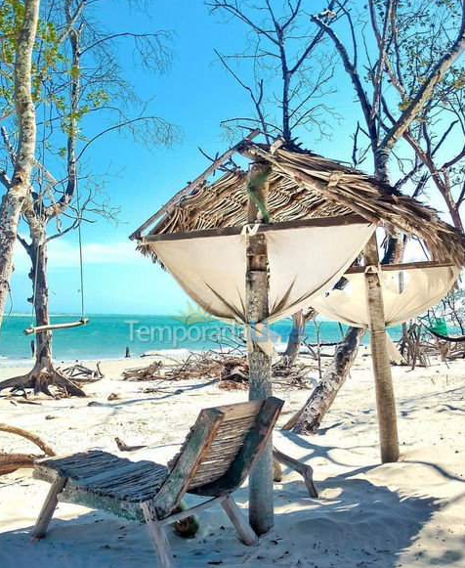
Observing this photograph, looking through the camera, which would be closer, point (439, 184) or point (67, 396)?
point (439, 184)

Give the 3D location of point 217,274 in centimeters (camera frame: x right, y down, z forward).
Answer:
(-12, -8, 394)

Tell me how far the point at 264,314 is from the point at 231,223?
137cm

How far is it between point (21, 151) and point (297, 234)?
3077mm

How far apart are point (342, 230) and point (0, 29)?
6.14m

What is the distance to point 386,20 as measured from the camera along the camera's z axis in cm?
808

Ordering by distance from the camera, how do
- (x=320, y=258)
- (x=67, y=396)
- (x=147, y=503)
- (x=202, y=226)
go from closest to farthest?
(x=147, y=503) < (x=320, y=258) < (x=202, y=226) < (x=67, y=396)

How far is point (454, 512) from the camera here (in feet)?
10.9

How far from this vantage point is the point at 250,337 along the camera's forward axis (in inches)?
135

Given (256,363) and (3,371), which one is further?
(3,371)

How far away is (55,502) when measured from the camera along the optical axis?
3021 mm

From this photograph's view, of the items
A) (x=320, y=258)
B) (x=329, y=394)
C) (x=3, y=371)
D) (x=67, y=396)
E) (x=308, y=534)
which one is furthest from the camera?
(x=3, y=371)

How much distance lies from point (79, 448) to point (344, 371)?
344 centimetres

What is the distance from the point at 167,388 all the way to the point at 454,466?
7643mm

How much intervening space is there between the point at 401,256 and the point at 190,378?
7111mm

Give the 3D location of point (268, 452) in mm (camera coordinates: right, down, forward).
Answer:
(239, 1131, 3354)

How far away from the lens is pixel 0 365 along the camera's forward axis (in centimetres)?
2277

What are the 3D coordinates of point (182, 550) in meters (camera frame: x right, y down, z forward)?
(-0.30, 1.59, 2.96)

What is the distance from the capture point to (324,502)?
3724 millimetres

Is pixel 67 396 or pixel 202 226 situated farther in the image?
pixel 67 396

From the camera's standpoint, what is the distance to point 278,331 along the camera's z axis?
4453 millimetres

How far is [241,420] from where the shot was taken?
2792mm

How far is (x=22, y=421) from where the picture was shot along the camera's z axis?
756cm
